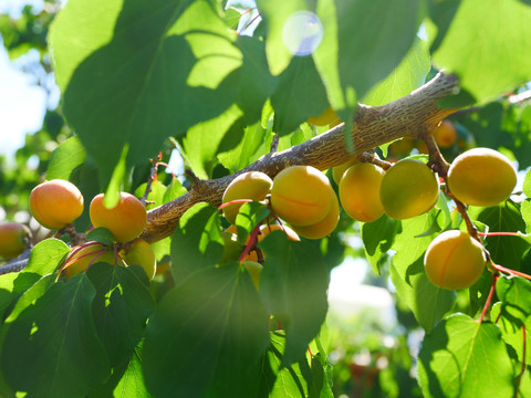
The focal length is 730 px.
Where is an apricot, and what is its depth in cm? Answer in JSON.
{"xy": [481, 177], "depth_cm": 49.3}
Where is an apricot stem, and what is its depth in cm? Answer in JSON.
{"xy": [488, 299], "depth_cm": 51.7}
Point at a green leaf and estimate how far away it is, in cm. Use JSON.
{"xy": [294, 291], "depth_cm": 43.8}
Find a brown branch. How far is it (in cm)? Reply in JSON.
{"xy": [323, 148], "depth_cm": 55.0}
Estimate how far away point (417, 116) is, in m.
0.521
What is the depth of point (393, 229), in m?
0.605
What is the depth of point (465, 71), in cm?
36.0
